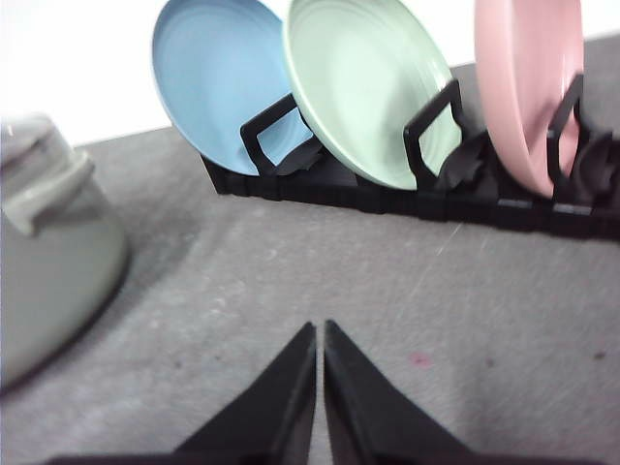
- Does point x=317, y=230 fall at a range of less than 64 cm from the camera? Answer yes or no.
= Yes
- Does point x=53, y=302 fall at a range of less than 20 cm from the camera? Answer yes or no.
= No
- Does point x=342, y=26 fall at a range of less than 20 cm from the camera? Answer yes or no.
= No
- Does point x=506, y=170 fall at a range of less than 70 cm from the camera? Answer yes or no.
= Yes
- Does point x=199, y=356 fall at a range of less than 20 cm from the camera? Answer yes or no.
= No
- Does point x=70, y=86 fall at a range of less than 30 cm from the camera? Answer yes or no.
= No
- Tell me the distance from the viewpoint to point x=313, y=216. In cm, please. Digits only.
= 41.1
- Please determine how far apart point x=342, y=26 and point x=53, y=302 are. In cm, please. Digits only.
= 31.9
